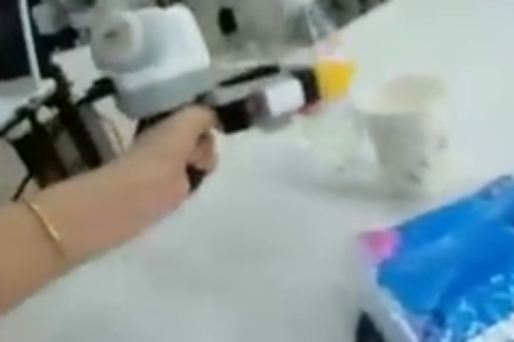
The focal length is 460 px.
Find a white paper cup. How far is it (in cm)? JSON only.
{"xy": [401, 116], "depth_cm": 31.1}
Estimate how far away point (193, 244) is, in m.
0.39
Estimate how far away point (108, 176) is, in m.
0.28
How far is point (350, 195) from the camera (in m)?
0.38
